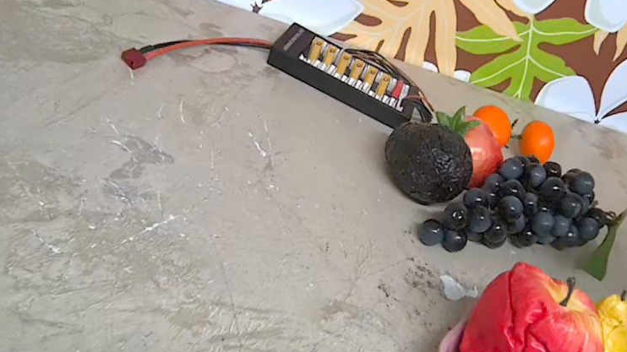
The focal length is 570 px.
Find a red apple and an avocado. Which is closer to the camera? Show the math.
Red apple: pixel (530, 339), depth ≈ 28.9 cm
Avocado: pixel (428, 153), depth ≈ 41.9 cm
Comparison: 28.9 < 41.9
Closer: red apple
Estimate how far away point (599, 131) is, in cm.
76.2
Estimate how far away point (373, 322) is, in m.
0.341
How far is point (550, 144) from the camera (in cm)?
57.2
